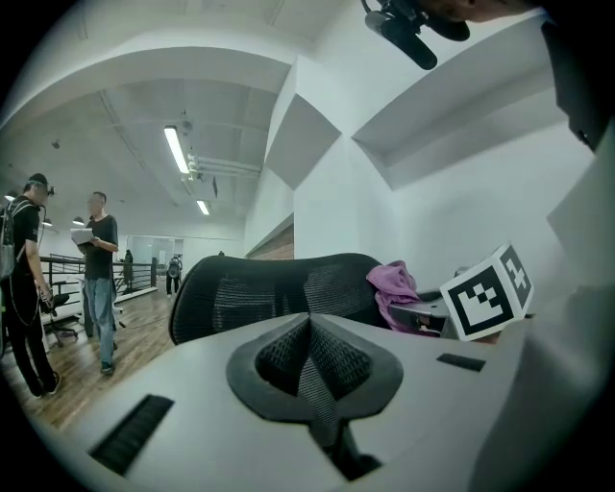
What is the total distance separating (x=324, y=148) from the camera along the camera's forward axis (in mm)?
457

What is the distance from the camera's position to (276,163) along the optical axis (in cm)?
64.6

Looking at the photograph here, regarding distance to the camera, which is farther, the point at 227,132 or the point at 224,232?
the point at 224,232

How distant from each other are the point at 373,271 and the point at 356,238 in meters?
0.117

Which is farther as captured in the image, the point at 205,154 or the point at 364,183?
the point at 205,154

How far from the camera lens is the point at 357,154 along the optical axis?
0.386 metres

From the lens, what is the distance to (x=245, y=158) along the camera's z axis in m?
2.411

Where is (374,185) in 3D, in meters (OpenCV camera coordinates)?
(0.197, -0.181, 0.395)

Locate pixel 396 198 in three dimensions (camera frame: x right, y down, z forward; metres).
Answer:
(0.292, -0.159, 0.427)

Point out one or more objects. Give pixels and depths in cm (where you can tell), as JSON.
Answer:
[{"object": "wooden floor", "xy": [135, 340]}, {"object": "purple cloth", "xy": [388, 288], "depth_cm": 21.4}]

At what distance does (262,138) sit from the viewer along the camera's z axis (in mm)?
2010

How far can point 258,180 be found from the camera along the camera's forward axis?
2.718 meters

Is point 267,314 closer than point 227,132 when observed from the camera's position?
Yes

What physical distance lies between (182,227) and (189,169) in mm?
2708

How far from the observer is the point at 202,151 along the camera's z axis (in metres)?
2.123

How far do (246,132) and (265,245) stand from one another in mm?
1859

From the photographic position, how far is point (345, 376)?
6.7 centimetres

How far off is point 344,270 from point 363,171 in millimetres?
303
